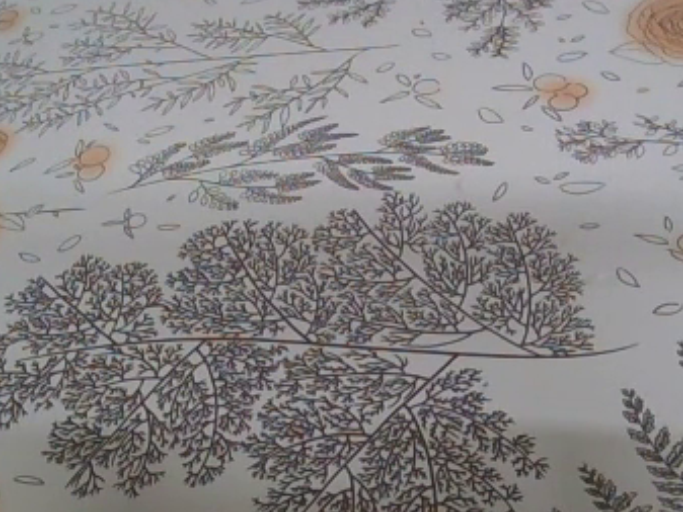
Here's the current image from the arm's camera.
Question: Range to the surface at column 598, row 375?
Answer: 17.6 centimeters

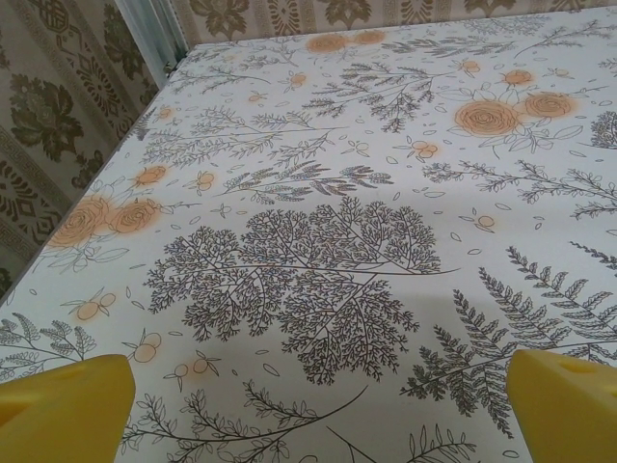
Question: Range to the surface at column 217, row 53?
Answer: 38.6 centimeters

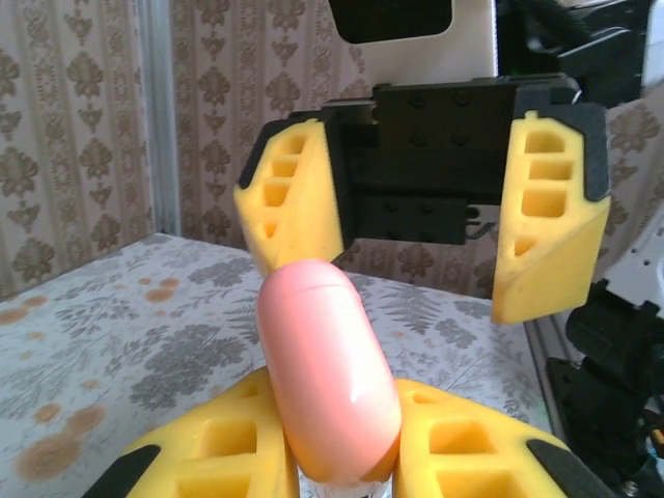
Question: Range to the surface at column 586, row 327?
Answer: 38.6 centimeters

